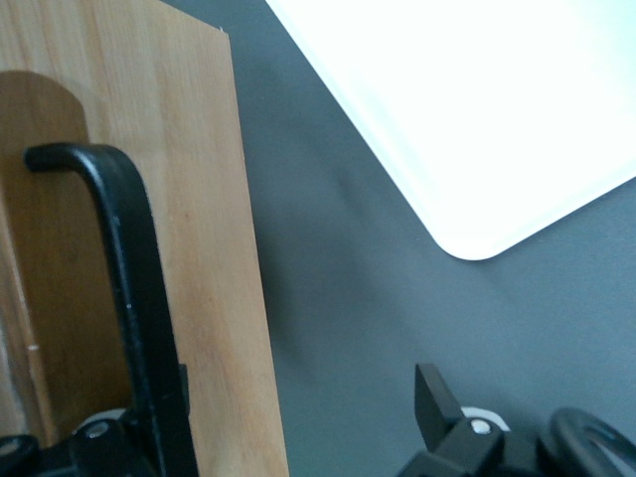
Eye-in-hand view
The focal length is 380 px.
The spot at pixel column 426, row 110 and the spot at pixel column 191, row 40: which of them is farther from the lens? the spot at pixel column 426, row 110
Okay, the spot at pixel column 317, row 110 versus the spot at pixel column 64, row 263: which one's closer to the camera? the spot at pixel column 64, row 263
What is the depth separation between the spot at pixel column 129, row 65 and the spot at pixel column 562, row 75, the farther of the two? 12.6 cm
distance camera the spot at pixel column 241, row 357 19.5 cm
